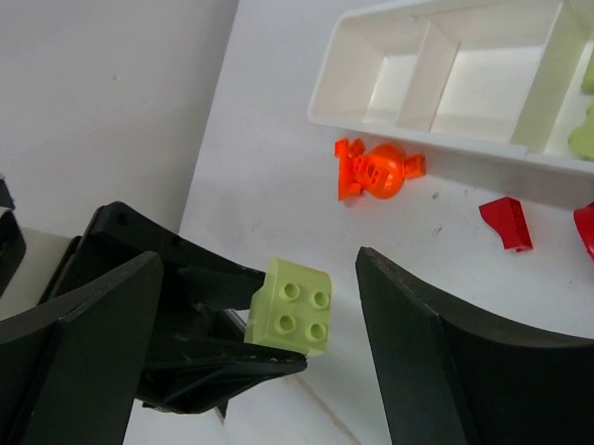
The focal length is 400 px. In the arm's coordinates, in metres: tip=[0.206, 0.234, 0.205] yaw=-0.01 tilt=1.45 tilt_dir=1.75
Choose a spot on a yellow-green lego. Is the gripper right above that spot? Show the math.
Yellow-green lego: at (289, 313)
Going straight down, the gripper lands at: (516, 310)
Offset right in the picture ≈ -0.040 m
Offset up in the picture ≈ -0.009 m
Picture right, in the arm's axes = (cos(yaw), sin(yaw)) = (cos(-0.01), sin(-0.01)) = (1.000, -0.010)
Picture up, in the arm's axes = (-sin(yaw), cos(yaw)) = (0.010, 1.000)
Move = offset right * picture right + offset up * picture up = -0.040 * (1.000, -0.010) + (-0.009) * (0.010, 1.000) = (-0.040, -0.009) m
Goal = tip + move = (0.206, 0.234) + (-0.040, -0.009) = (0.166, 0.225) m
Length of the move = sqrt((-0.040)^2 + (-0.009)^2) = 0.041 m
Lined up (within 0.02 m)? 0.041 >= 0.02, so no
